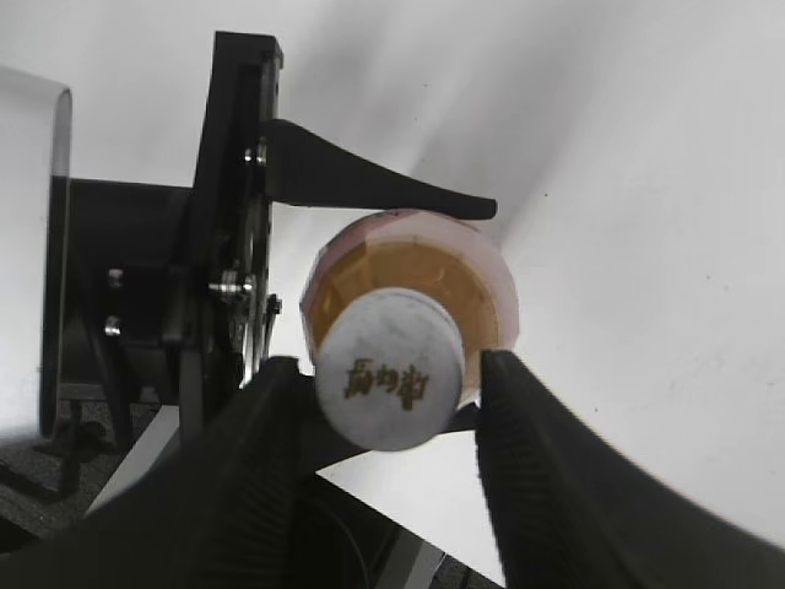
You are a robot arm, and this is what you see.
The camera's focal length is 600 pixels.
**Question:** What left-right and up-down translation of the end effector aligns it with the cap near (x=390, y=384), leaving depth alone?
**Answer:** 0.0 centimeters right, 1.1 centimeters up

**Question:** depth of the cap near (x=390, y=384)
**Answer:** around 10.7 centimeters

